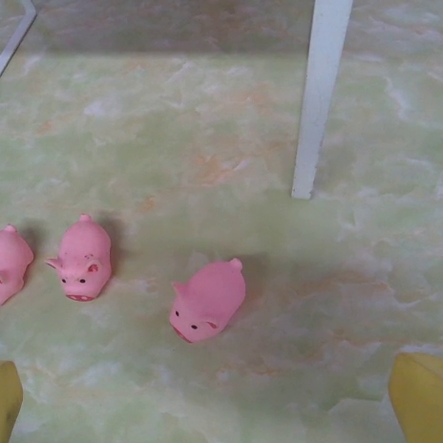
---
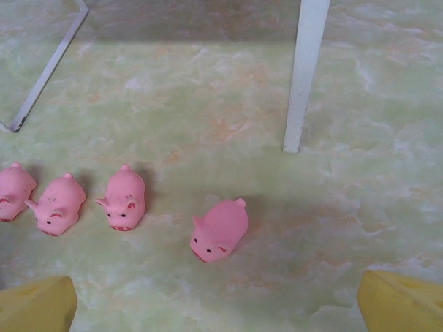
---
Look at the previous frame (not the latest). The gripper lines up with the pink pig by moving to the left.
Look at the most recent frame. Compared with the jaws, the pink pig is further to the left in the image.
